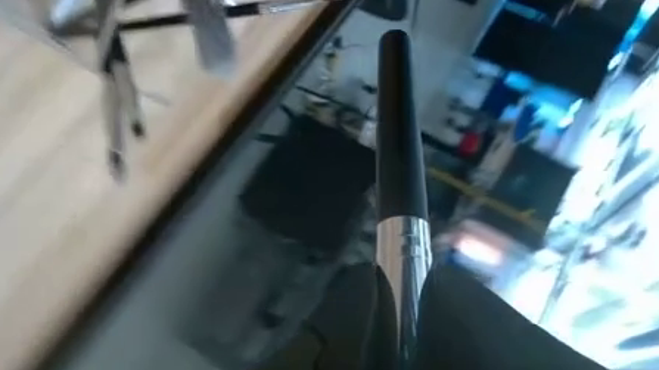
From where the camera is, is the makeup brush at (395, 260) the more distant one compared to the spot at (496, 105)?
nope

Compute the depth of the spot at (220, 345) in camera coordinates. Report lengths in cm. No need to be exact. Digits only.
249

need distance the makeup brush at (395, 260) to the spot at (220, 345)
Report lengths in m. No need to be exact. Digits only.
2.60

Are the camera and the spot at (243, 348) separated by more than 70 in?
yep

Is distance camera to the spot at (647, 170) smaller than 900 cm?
yep

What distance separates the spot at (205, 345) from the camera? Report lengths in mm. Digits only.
2485

